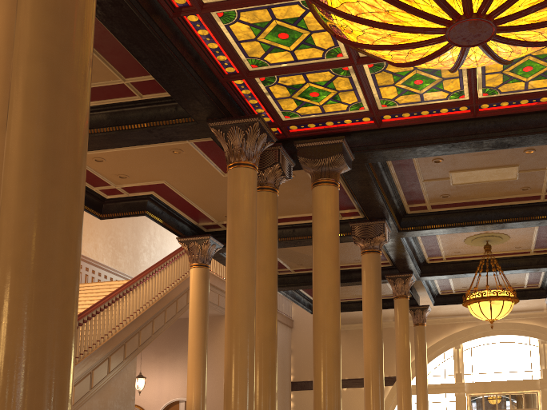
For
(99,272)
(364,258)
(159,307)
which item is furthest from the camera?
(99,272)

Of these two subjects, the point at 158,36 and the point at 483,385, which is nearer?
the point at 158,36

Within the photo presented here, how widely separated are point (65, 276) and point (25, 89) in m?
0.89

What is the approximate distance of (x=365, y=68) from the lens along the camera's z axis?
804 cm

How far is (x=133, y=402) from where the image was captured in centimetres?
1435

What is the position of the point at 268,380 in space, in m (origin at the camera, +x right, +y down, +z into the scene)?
(-0.05, 2.16, 8.48)

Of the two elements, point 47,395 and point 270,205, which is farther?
point 270,205

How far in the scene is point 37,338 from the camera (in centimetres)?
311

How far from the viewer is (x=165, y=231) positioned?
25.3 m

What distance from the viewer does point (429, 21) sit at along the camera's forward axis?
6.21 meters

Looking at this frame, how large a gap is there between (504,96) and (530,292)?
38.8 feet

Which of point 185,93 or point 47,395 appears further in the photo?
point 185,93

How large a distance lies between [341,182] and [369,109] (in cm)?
253

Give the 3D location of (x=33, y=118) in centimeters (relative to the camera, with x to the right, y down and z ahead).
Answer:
(-107, -37, 343)

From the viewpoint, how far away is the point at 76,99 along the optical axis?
3.54 metres

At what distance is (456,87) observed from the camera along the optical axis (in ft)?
27.4

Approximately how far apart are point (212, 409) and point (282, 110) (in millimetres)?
12100

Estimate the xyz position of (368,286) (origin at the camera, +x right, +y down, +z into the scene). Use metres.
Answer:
(1.65, 1.40, 11.95)

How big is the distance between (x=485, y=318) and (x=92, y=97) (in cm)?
876

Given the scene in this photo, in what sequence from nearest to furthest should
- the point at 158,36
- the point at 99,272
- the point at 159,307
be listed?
the point at 158,36 → the point at 159,307 → the point at 99,272

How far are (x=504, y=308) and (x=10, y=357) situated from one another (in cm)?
1194

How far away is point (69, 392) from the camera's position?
10.4 feet

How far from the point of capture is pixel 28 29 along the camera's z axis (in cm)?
359
